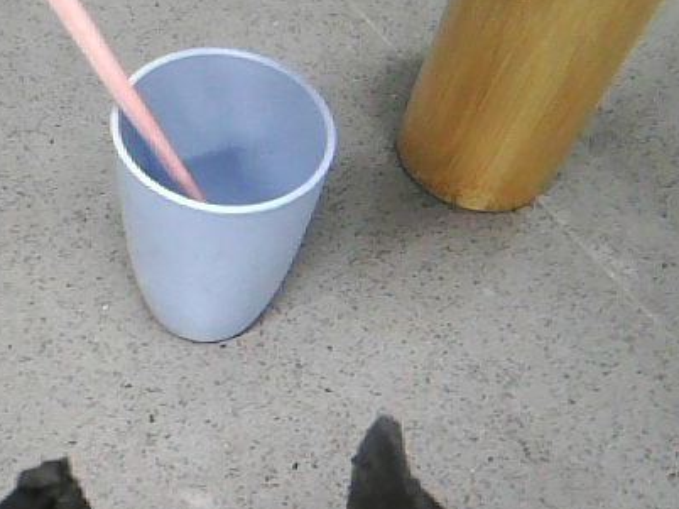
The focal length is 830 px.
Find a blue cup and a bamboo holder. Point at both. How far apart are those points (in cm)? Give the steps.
Blue cup: pixel (242, 119), depth ≈ 32.5 cm
Bamboo holder: pixel (531, 43), depth ≈ 33.9 cm
Difference across the image ≈ 12.2 cm
Depth difference = 33.9 - 32.5 = 1.4 cm
Distance = √(difference across the image² + depth difference²) = √(12.2² + 1.4²) = 12.3 cm
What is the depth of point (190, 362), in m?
0.358
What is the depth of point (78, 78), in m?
0.445
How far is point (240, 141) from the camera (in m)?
0.335
